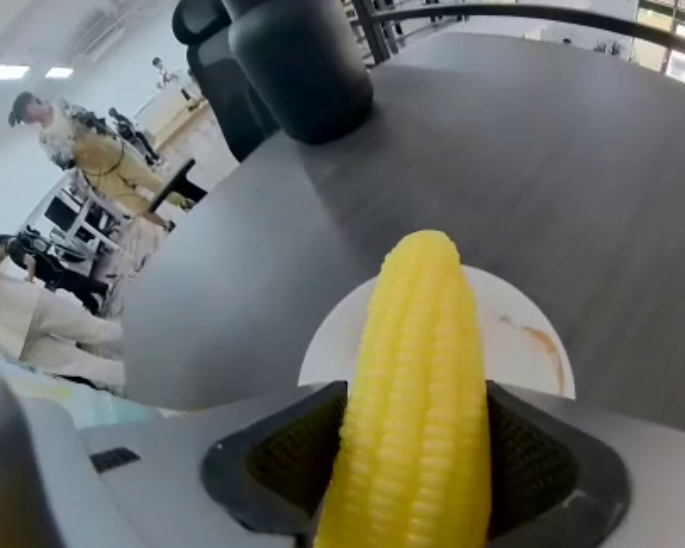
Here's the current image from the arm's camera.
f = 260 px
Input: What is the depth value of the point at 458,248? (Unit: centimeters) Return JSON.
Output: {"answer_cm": 17.0}
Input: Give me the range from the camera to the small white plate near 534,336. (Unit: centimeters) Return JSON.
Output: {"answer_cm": 11.6}
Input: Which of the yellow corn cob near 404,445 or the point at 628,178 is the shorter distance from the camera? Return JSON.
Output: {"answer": "yellow corn cob near 404,445"}
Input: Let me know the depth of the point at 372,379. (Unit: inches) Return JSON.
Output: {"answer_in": 3.3}
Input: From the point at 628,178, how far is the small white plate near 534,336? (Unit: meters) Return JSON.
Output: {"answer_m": 0.162}
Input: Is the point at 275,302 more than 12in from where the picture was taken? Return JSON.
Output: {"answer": false}
